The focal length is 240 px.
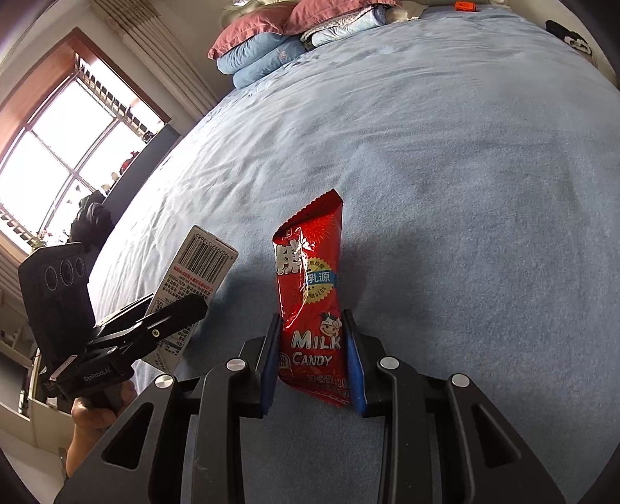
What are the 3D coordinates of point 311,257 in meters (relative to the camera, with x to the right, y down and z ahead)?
(0.001, 0.003, 0.119)

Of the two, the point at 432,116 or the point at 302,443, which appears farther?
the point at 432,116

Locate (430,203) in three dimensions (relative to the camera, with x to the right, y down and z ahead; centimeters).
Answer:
(7.2, -2.9, 12.9)

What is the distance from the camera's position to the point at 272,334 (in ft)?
0.314

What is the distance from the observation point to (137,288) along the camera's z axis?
316mm

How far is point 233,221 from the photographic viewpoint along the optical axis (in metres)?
0.242

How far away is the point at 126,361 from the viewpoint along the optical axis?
9.3 centimetres

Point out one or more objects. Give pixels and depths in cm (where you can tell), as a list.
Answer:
- red milk candy wrapper (309, 306): 10.4 cm
- window (64, 154)
- carton (193, 287): 14.5 cm

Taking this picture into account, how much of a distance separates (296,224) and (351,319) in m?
0.062

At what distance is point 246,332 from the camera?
14.9 cm

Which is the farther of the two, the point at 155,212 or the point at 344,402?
the point at 155,212

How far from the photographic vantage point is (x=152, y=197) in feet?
2.200

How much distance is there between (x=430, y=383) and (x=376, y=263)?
0.073 metres

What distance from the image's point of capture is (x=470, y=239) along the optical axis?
104 millimetres

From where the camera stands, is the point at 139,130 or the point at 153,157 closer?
the point at 153,157

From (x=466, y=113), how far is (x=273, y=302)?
22.3 centimetres

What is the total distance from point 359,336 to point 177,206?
0.433m

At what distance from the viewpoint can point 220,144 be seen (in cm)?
48.0
